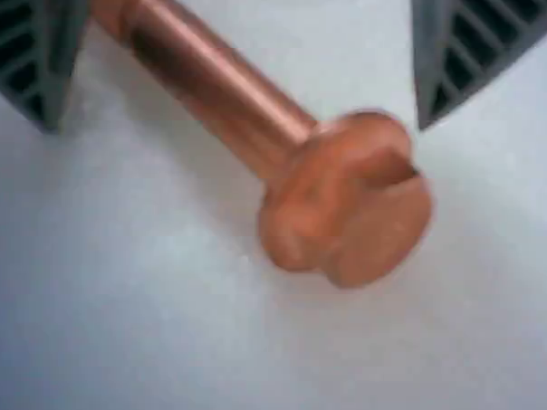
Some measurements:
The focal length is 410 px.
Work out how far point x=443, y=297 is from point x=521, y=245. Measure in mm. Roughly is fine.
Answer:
29
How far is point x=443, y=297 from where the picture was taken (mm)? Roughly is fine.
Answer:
134
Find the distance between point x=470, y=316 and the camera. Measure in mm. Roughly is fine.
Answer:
136
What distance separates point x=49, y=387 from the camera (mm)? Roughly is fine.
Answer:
162
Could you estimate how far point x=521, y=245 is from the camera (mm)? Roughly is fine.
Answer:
119
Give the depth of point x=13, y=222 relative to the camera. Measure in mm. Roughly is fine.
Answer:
156
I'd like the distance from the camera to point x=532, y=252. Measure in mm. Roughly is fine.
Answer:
119
